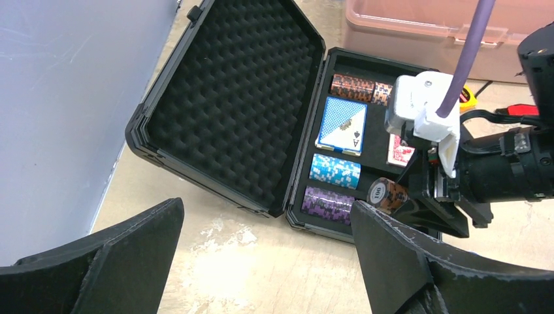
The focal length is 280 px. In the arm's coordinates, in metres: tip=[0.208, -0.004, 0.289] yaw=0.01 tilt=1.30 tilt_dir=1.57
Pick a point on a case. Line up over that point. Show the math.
Case: pixel (224, 124)
Going straight down, the gripper lands at: (269, 264)
Offset right in the picture ≈ -0.059 m
Offset up in the picture ≈ 0.152 m
Picture right, in the arm's axes = (cos(yaw), sin(yaw)) = (cos(0.01), sin(0.01)) = (1.000, 0.010)
Picture up, in the arm's axes = (-sin(yaw), cos(yaw)) = (-0.010, 1.000)
Move = offset right × picture right + offset up × picture up = -0.059 × (1.000, 0.010) + 0.152 × (-0.010, 1.000) = (-0.061, 0.151) m
New position = tip + move = (0.208, -0.004) + (-0.061, 0.151) = (0.147, 0.147) m
Distance to move = √((-0.061)² + 0.151²) = 0.163 m
Already lined up (within 0.02 m)? 0.163 ≥ 0.02, so no
